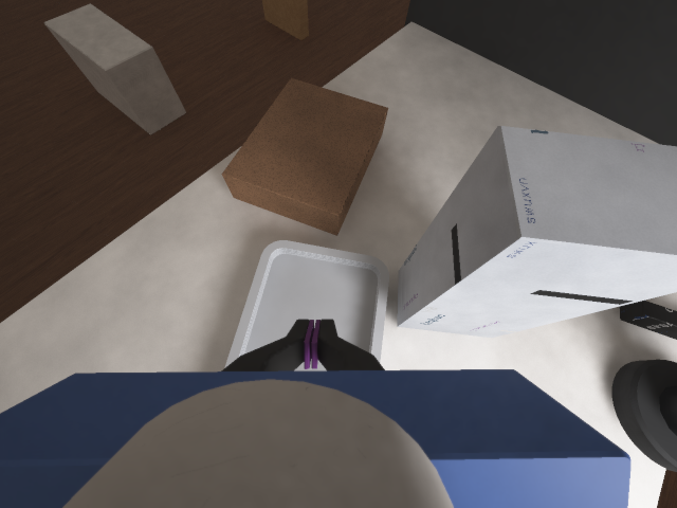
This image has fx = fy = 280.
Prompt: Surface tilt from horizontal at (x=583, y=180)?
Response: ~0 degrees

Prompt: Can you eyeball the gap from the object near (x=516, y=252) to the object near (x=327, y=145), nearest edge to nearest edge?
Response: ~7.7 centimeters

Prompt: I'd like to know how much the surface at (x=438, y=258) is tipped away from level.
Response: ~90 degrees

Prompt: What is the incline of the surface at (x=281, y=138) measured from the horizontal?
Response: ~0 degrees

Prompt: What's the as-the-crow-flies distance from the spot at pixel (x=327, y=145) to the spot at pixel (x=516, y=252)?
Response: ~24.8 centimeters

